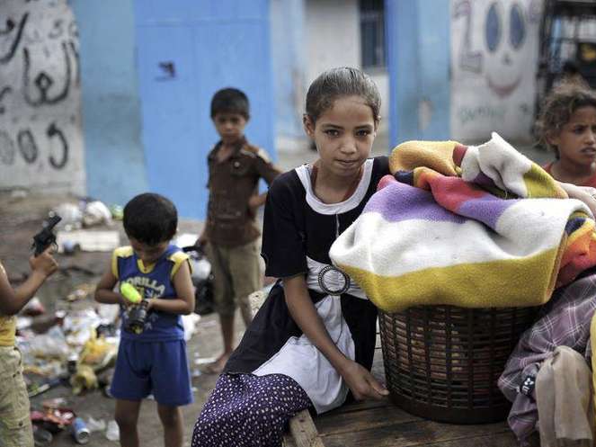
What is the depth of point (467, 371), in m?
1.744
